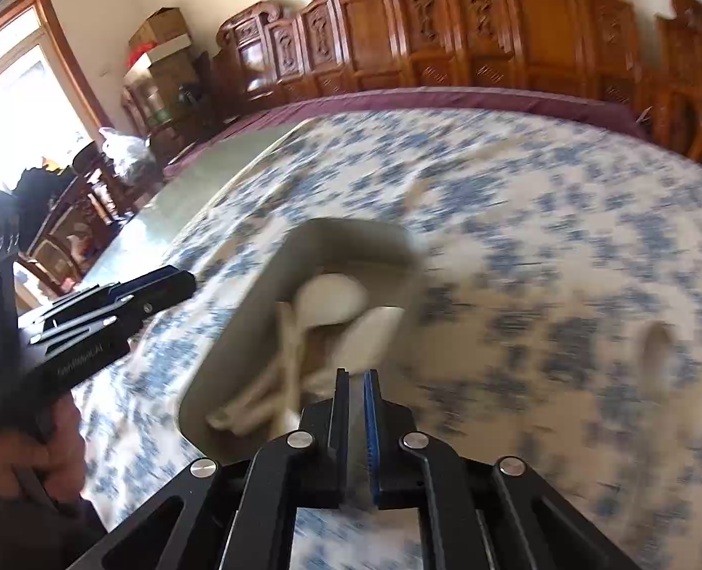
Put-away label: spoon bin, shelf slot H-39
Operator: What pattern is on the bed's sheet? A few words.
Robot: Blue floral on cream
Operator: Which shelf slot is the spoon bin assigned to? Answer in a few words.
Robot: Slot H-39
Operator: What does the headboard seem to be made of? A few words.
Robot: Carved brown wood
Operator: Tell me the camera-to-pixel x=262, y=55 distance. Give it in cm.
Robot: 125.6 centimetres.
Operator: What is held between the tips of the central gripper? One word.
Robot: Nothing
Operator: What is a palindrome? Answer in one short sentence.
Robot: A palindrome is a word or phrase that reads the same forwards and backwards.
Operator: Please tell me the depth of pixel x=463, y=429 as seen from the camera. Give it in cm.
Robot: 17.4 centimetres.
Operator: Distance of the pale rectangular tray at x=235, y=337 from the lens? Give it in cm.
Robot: 22.8 centimetres.
